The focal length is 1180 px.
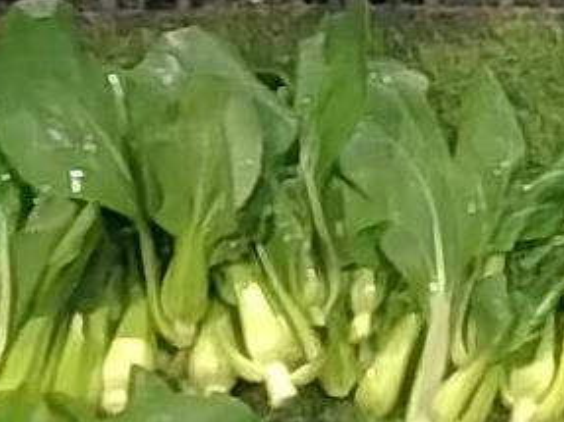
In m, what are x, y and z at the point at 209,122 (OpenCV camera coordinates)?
(-0.031, -0.039, 0.528)

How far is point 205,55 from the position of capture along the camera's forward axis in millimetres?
571

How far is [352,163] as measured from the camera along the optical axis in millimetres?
560

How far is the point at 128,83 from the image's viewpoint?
55.2 centimetres

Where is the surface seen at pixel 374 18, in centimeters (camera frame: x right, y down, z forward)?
(5.3, -10.9, 66.6)

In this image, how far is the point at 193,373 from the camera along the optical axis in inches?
22.40

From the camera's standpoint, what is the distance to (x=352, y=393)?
0.57 meters

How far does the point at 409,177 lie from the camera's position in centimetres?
57.0

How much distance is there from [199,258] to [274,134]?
67 millimetres

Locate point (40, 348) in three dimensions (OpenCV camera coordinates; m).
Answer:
(-0.106, 0.062, 0.544)

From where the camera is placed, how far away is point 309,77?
1.917 feet

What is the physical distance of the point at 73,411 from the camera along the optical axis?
53.0cm

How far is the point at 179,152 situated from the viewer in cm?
52.3
